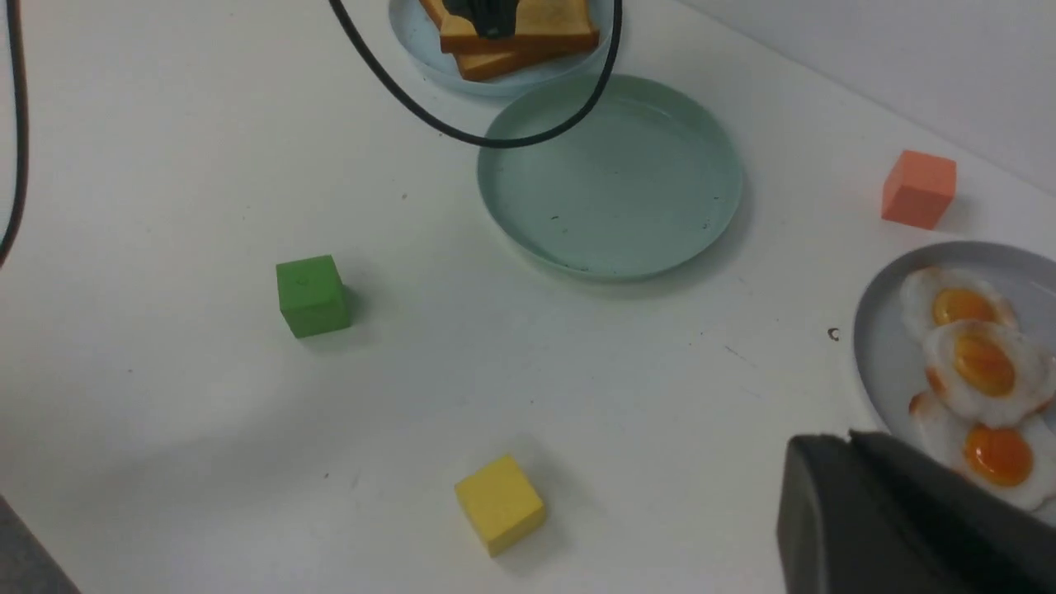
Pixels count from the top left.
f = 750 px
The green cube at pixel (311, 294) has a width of 4.0 cm.
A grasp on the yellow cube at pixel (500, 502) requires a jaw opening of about 3.8 cm.
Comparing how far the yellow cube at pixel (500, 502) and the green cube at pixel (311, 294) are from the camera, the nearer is the yellow cube.
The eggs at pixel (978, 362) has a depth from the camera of 44.6 cm.
